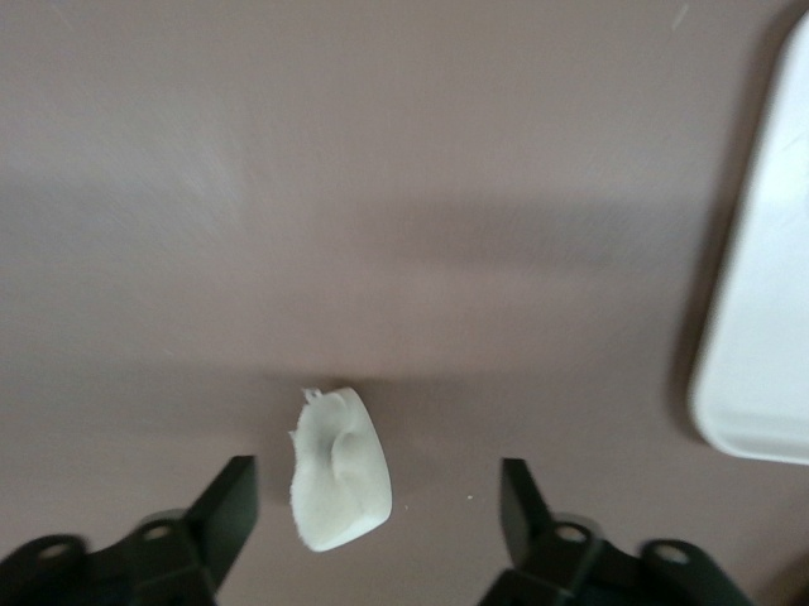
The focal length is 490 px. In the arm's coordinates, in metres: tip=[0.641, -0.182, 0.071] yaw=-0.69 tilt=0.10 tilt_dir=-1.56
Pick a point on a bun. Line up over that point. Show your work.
Bun: at (338, 470)
Going straight down, the gripper lands at: (376, 407)
Gap right in the image ≈ -0.017 m
Gap up in the image ≈ -0.017 m
Image right, in the arm's axes = (cos(yaw), sin(yaw)) = (cos(-0.69), sin(-0.69)) = (0.771, -0.637)
Image up, in the arm's axes = (-sin(yaw), cos(yaw)) = (0.637, 0.771)
Move = gap right × image right + gap up × image up = -0.017 × (0.771, -0.637) + (-0.017) × (0.637, 0.771) = (-0.024, -0.002) m
Target = tip + move = (0.641, -0.182) + (-0.024, -0.002) = (0.617, -0.184) m
Distance to move = √((-0.024)² + (-0.002)²) = 0.024 m
Lined up before moving (within 0.02 m)? 0.024 ≥ 0.02, so no
